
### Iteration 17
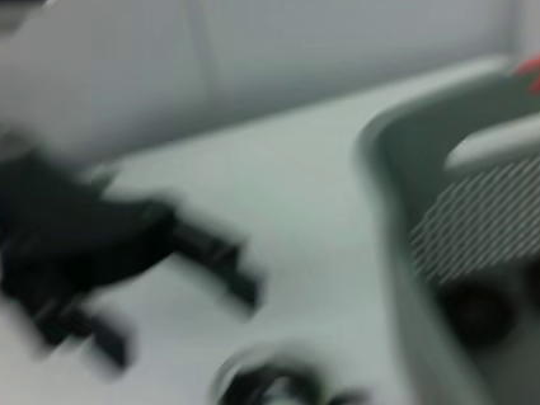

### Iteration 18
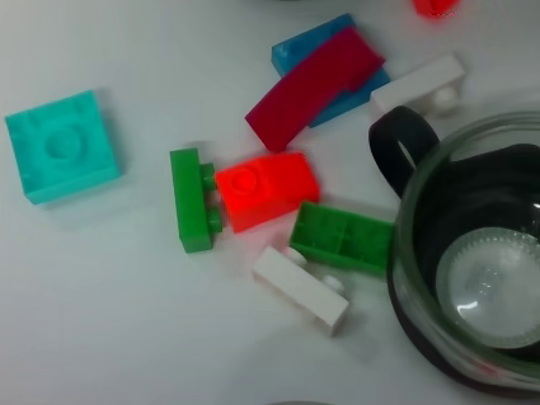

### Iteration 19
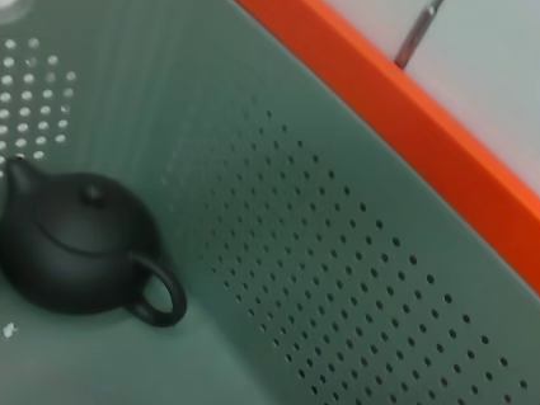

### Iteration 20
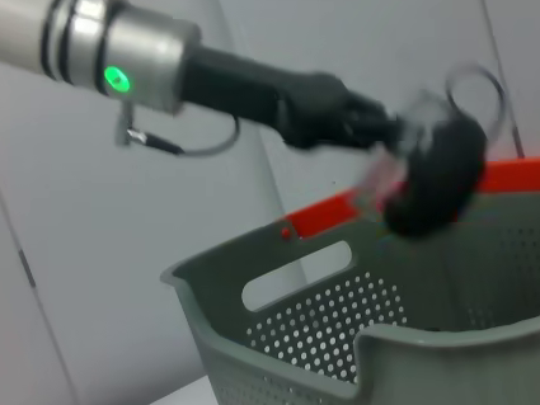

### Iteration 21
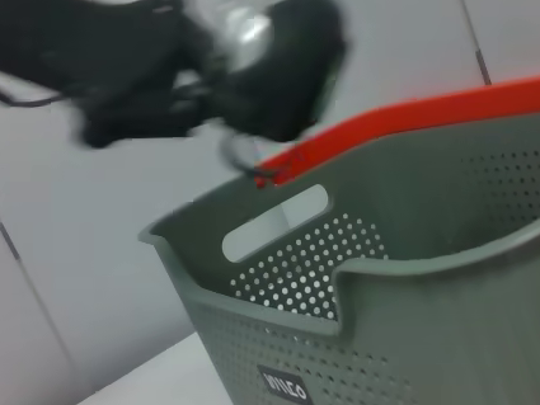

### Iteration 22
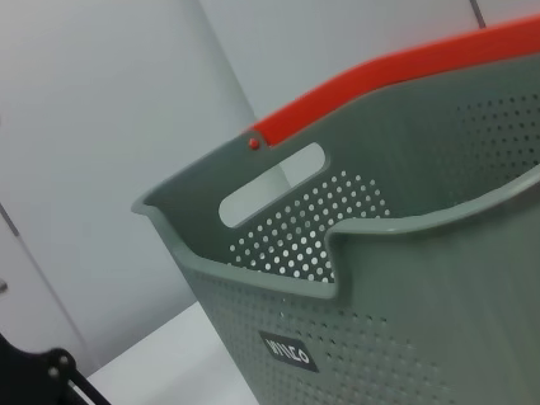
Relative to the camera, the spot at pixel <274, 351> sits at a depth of 46.6 cm.
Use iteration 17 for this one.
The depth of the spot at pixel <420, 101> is 44.3 cm.
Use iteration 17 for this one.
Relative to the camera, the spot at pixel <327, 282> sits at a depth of 59.1 cm.
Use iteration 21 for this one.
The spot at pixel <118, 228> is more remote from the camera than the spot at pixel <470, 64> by 30.7 cm.
